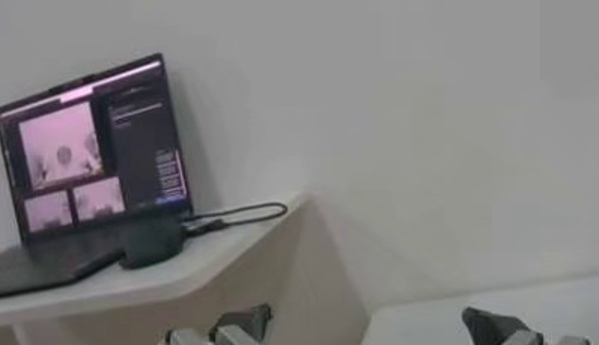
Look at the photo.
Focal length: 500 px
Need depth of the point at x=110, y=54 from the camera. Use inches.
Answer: 33.1 in.
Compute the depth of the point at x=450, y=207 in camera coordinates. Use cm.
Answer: 69.8 cm.
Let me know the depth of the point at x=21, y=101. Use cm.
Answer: 88.8 cm.
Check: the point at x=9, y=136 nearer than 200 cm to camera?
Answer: Yes.
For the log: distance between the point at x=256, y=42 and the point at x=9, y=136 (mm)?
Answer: 474 mm.
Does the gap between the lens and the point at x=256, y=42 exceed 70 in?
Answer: No.
